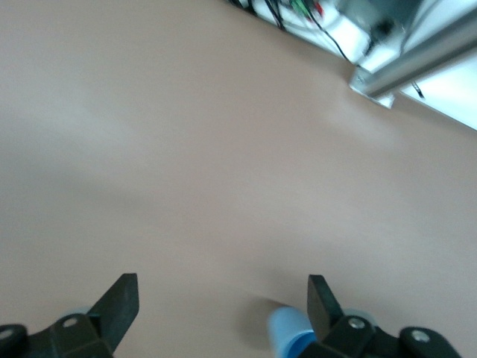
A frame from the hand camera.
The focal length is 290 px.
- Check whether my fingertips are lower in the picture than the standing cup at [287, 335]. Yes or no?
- No.
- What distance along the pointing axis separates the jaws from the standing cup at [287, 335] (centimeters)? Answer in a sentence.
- The standing cup at [287, 335] lies ahead of the gripper tips, along the gripper axis, by 21.5 centimeters.
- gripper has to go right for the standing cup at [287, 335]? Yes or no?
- Yes.
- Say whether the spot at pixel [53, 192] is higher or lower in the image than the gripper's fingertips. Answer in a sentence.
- In the image, the spot at pixel [53, 192] appears higher than the gripper's fingertips.
